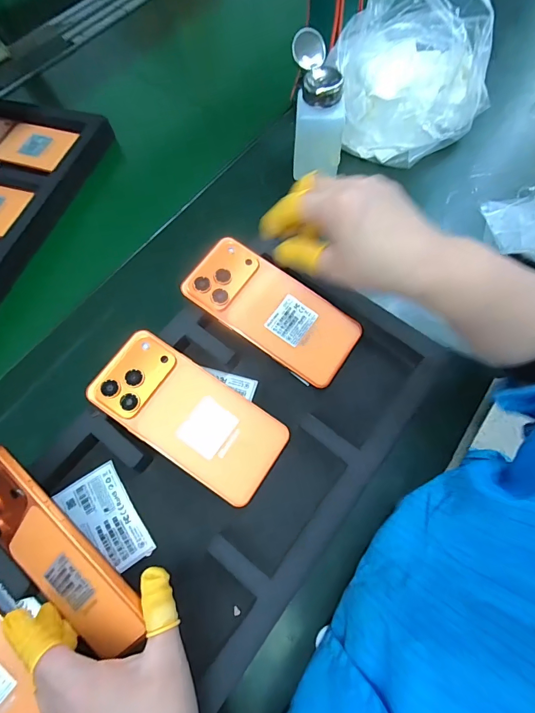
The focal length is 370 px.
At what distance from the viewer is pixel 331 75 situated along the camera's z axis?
36.0 centimetres

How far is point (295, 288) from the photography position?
35.1cm

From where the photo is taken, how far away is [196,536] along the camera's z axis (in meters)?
0.296

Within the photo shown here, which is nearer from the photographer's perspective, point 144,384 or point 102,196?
point 144,384

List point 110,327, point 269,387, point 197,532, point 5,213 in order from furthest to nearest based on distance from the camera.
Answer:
1. point 5,213
2. point 110,327
3. point 269,387
4. point 197,532

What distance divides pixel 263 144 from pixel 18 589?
19.67 inches

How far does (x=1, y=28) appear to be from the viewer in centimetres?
90.0

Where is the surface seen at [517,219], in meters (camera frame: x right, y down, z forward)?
(0.280, -0.153, 0.413)

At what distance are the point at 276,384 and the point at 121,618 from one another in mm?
204

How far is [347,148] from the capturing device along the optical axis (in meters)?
0.453

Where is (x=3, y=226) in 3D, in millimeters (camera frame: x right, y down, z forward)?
(-309, -152, 428)

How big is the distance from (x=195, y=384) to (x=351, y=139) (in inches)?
14.34

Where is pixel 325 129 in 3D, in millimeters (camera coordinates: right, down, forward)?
(61, -238, 386)

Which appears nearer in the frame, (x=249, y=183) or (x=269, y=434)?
(x=269, y=434)

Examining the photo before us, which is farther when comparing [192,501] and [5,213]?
[5,213]

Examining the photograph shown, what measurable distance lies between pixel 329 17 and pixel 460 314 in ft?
1.348

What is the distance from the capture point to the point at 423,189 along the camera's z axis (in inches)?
17.20

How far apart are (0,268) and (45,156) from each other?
189 millimetres

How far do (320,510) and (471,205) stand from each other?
37.1cm

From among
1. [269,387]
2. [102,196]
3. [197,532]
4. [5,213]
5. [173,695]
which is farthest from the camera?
[102,196]

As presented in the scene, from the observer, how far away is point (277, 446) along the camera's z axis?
1.014 feet

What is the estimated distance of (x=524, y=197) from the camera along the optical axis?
16.77 inches

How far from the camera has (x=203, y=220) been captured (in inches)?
17.29
